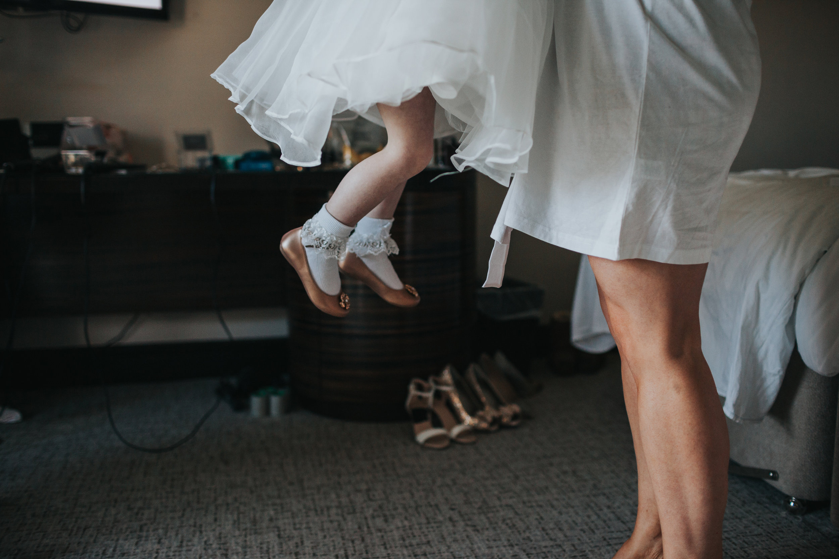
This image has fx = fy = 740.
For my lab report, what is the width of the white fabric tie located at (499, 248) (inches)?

The white fabric tie located at (499, 248): about 1.1 inches.

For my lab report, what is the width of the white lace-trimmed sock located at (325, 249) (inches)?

The white lace-trimmed sock located at (325, 249): about 2.6 inches.

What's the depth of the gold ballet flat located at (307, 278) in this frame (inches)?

Close to 50.7 inches.

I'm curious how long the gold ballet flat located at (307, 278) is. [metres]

Maybe 0.177 metres.

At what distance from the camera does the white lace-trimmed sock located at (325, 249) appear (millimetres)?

1237 millimetres.

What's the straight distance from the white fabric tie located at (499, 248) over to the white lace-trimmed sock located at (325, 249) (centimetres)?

Roughly 29.5 centimetres in a straight line.

